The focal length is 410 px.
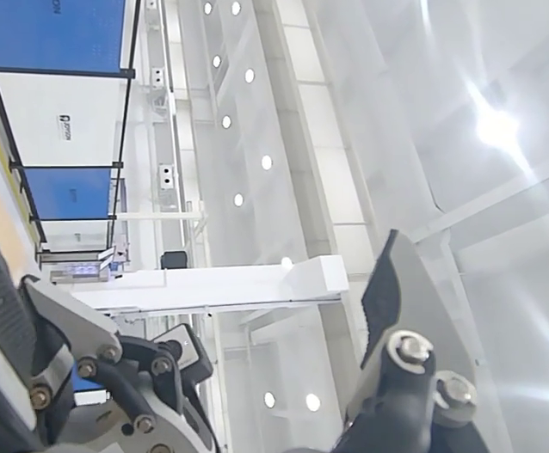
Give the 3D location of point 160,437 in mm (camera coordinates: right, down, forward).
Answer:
(-49, 94, 178)

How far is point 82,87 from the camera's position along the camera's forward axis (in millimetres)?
2932

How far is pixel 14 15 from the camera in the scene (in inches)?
86.94

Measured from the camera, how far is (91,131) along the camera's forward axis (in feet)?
11.404

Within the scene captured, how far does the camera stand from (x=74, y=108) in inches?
123.71

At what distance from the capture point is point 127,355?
0.184 meters

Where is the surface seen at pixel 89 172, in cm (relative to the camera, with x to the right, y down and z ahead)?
(-194.8, -58.1, 410.2)

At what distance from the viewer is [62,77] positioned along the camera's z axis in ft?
9.172

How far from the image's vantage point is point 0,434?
60 millimetres

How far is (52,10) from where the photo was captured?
7.425ft

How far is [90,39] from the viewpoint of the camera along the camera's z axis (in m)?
2.543
